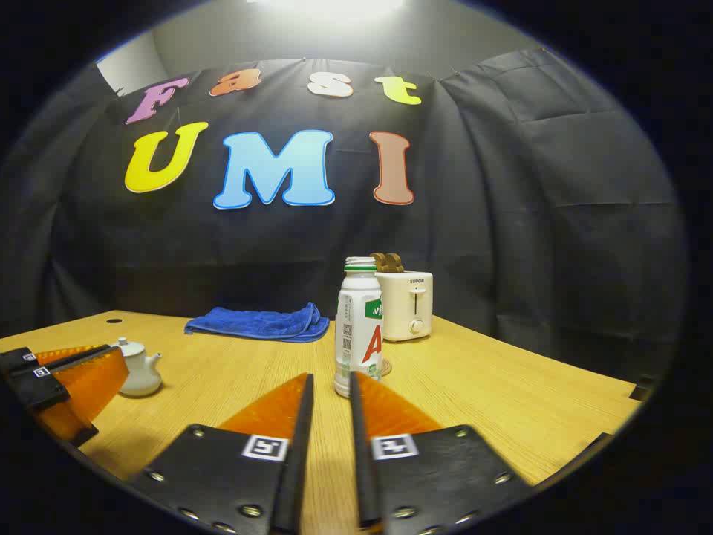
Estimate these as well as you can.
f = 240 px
please estimate depth for the white toaster at pixel (408, 305)
Options: 1.065 meters | 0.485 meters
0.485 meters
How far are pixel (271, 325) and the white toaster at pixel (408, 305) from each other?
Options: 0.217 meters | 0.306 meters
0.306 meters
How far from the camera would you say pixel (279, 363) is?
Options: 0.365 meters | 0.205 meters
0.365 meters
In this picture, how far from the camera is pixel (431, 250)?
Options: 3.681 meters | 0.772 meters | 1.686 meters
0.772 meters
how far apart pixel (414, 137) and pixel (381, 173)
Options: 0.149 meters | 0.048 meters | 0.263 meters | 0.085 meters
0.263 meters
How far does pixel (431, 250) sit from pixel (412, 386)?
Options: 0.562 meters | 0.311 meters
0.562 meters
Does pixel (429, 185) appear closer to the camera than pixel (412, 386) in this picture?
Options: Yes | No
No
What margin of depth does pixel (414, 137) have over pixel (271, 325)?
Options: 0.542 meters | 0.266 meters
0.266 meters
